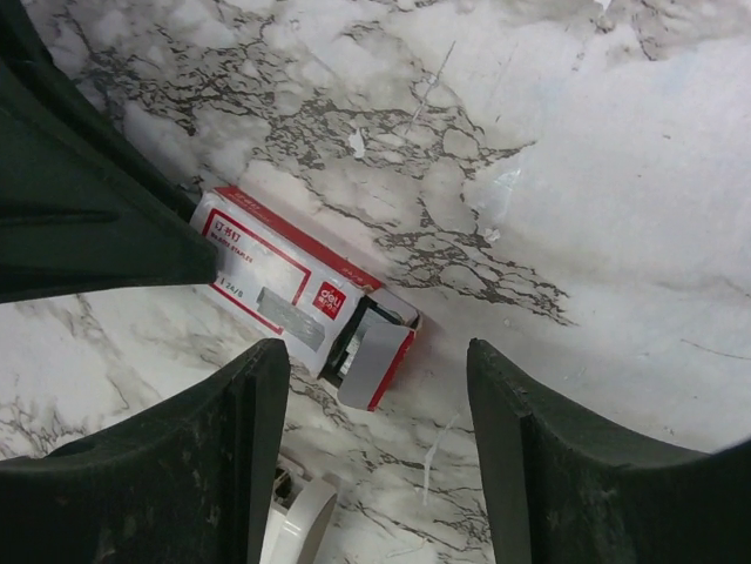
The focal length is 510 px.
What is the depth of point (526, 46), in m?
0.153
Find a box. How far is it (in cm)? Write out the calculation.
Location: (289, 287)
Edges: (194, 214), (396, 369)
Apparent size = √((396 - 194)² + (369 - 214)²) = 255 px
Actual size ≈ 9.0 cm
Depth = focal length · actual size / apparent size = 510 · 9.0 / 255 = 18.0 cm
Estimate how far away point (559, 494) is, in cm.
6.5
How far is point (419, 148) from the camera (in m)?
0.168
